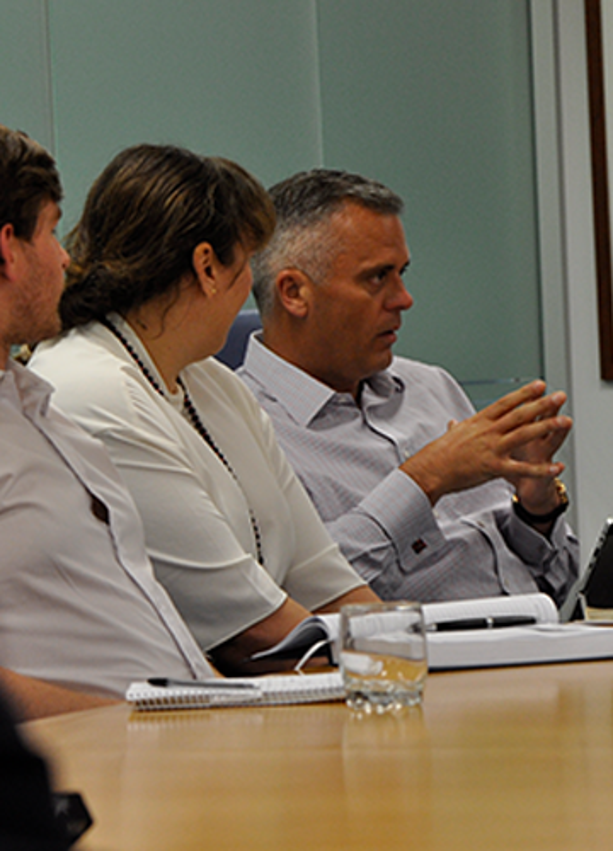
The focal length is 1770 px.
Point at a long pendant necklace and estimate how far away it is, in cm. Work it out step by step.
Location: (191, 421)
Edge pixels: (106, 319), (263, 564)
Span in the image = sqrt((263 - 106)^2 + (564 - 319)^2) = 291 px
Physical span ≈ 34.6 cm
Depth = focal length * physical span / span in the image = 1770 * 34.6 / 291 = 210.5 cm
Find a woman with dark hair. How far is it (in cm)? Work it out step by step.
Location: (191, 400)
Edge pixels: (125, 155), (263, 666)
Span in the image = sqrt((263 - 125)^2 + (666 - 155)^2) = 529 px
Physical span ≈ 61.7 cm
Depth = focal length * physical span / span in the image = 1770 * 61.7 / 529 = 206.4 cm
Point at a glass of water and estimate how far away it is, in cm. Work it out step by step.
Location: (383, 656)
Edge pixels: (382, 603), (383, 710)
Span in the image = sqrt((383 - 382)^2 + (710 - 603)^2) = 107 px
Physical span ≈ 8.3 cm
Depth = focal length * physical span / span in the image = 1770 * 8.3 / 107 = 137.3 cm
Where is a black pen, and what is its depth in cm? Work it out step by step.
Location: (482, 623)
Edge pixels: (426, 628), (535, 618)
Span in the image = sqrt((535 - 426)^2 + (628 - 618)^2) = 109 px
Physical span ≈ 10.1 cm
Depth = focal length * physical span / span in the image = 1770 * 10.1 / 109 = 164.0 cm
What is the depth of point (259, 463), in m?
2.120
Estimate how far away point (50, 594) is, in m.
1.677
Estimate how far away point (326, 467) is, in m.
2.380
